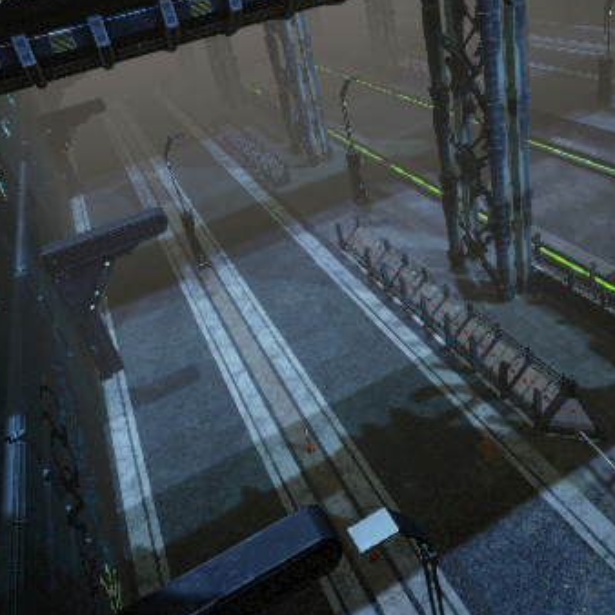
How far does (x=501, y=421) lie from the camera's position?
1522 centimetres

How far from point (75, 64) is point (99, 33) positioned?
2.79ft

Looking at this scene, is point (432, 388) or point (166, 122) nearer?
point (432, 388)

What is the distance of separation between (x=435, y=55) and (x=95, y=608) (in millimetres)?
15221

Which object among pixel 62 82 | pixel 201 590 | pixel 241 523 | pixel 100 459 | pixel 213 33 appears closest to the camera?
pixel 201 590

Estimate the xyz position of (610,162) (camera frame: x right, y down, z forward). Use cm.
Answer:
(1364, -654, 2495)

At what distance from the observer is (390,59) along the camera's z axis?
44.6m

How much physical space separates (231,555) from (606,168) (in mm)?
24563

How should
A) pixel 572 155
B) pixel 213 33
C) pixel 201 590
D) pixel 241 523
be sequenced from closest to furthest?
pixel 201 590 → pixel 213 33 → pixel 241 523 → pixel 572 155

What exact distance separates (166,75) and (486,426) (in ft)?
171

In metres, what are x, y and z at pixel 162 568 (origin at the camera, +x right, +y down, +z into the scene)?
(-3.18, 5.65, 14.29)

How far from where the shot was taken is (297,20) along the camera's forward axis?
25.9 metres

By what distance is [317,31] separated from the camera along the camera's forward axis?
5631 cm

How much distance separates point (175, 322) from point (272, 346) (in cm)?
432

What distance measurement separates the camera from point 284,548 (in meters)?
8.30

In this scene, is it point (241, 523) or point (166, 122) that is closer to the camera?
point (241, 523)

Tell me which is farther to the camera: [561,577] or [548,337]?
[548,337]

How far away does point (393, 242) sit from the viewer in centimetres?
2279

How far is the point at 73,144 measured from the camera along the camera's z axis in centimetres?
4274

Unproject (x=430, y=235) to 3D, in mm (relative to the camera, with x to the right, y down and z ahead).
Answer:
(4880, -2932, 22639)

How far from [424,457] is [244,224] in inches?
593

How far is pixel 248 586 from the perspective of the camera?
8.09 metres

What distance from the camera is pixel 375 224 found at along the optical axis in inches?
953
